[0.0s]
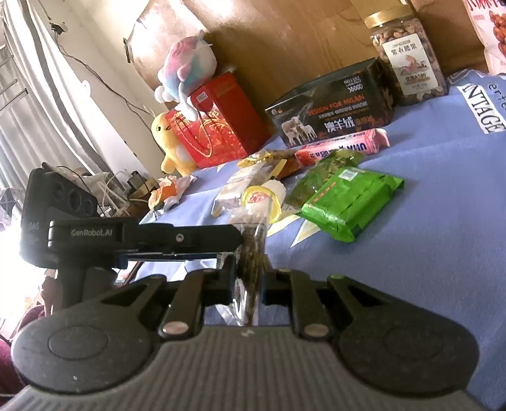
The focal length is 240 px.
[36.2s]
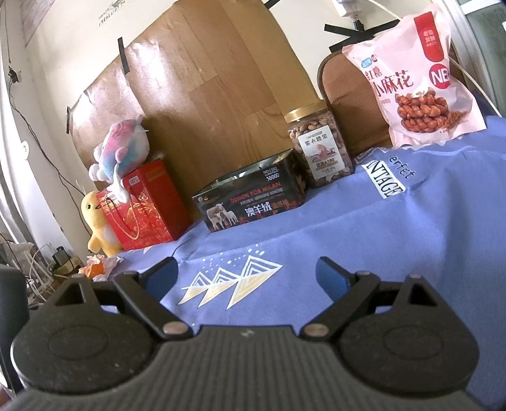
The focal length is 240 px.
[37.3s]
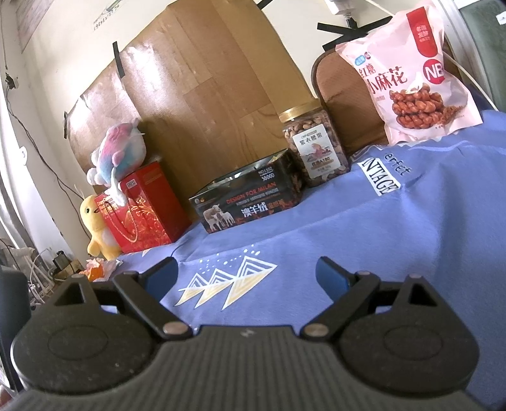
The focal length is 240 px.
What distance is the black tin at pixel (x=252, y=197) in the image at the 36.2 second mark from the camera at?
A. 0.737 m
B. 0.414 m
B
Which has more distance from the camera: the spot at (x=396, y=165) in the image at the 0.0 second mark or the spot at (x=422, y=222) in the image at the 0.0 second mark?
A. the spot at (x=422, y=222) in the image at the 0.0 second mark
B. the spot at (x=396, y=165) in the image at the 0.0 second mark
B
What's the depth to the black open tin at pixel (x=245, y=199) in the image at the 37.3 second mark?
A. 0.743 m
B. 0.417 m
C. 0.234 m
B
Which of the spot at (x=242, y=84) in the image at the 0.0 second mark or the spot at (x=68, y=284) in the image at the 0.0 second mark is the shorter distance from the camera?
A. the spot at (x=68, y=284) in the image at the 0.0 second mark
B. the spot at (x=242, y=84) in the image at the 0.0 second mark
A
